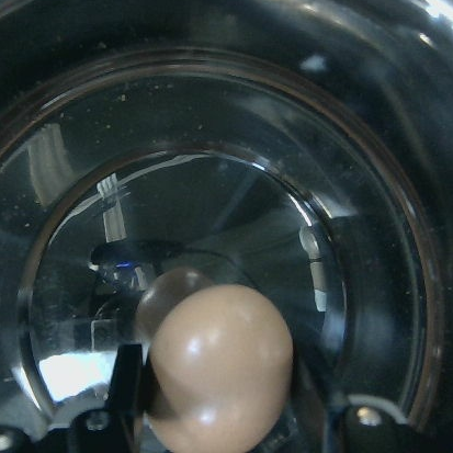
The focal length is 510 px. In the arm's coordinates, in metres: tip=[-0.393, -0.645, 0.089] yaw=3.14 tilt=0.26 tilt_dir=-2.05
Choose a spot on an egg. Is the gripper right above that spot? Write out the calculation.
Egg: pixel (218, 365)
Where the gripper would land: (216, 373)
Offset right in the picture: about -0.003 m
Offset up in the picture: about 0.007 m
Picture right, in the arm's axes = (cos(yaw), sin(yaw)) = (cos(3.14), sin(3.14)) = (-1.000, 0.002)
Picture up, in the arm's axes = (-sin(yaw), cos(yaw)) = (-0.002, -1.000)
Move = offset right * picture right + offset up * picture up = -0.003 * (-1.000, 0.002) + 0.007 * (-0.002, -1.000) = (0.003, -0.007) m
New position = tip + move = (-0.393, -0.645) + (0.003, -0.007) = (-0.390, -0.652) m
Length of the move = sqrt(0.003^2 + (-0.007)^2) = 0.008 m
Lined up (within 0.02 m)? 0.008 < 0.02, so yes
